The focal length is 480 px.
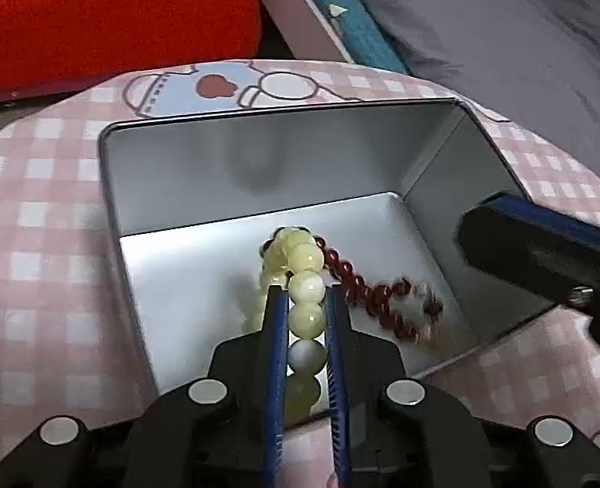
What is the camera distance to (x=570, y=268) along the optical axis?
0.105 meters

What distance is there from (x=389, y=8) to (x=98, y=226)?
2.637 ft

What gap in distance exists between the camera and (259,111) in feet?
0.486

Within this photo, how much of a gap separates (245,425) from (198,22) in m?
1.065

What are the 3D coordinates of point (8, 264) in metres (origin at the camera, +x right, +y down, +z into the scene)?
(-0.113, 0.011, 0.162)

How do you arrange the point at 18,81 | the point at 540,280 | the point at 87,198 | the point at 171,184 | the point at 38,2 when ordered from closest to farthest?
the point at 540,280 < the point at 171,184 < the point at 87,198 < the point at 38,2 < the point at 18,81

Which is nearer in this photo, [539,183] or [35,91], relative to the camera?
[539,183]

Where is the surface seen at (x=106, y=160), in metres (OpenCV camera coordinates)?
(-0.055, -0.022, 0.127)

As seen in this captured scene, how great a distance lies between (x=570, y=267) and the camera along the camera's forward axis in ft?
0.343

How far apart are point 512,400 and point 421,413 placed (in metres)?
0.147

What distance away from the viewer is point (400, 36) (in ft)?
2.581

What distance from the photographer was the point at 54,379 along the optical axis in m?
0.148

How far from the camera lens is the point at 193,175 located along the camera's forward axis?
165mm

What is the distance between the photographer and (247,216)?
205mm

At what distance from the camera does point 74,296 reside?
6.52 inches

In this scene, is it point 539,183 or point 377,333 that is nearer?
point 377,333

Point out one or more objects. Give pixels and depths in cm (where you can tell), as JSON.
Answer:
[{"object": "bed", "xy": [497, 11], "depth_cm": 87.5}, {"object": "dark red bead bracelet", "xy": [381, 294]}, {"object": "red bench", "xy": [93, 11], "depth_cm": 84.0}, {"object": "pale yellow bead bracelet", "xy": [307, 291]}, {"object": "silver tin", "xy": [272, 123], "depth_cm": 15.5}]
